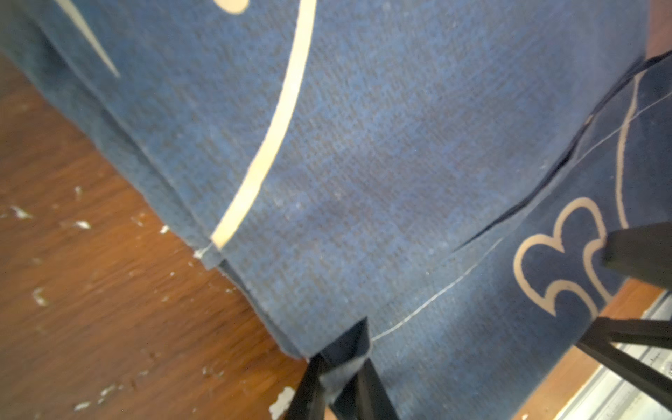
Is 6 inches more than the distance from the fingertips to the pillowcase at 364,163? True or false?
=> true
